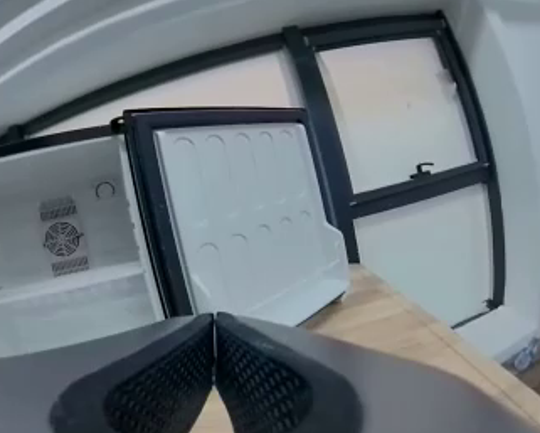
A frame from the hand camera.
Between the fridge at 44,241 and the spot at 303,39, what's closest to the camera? the fridge at 44,241
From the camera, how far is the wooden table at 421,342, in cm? about 41 centimetres
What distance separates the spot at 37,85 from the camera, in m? about 0.78 metres
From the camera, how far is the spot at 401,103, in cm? about 115 centimetres
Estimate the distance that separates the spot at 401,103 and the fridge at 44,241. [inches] about 59 inches
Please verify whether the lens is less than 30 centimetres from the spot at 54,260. no
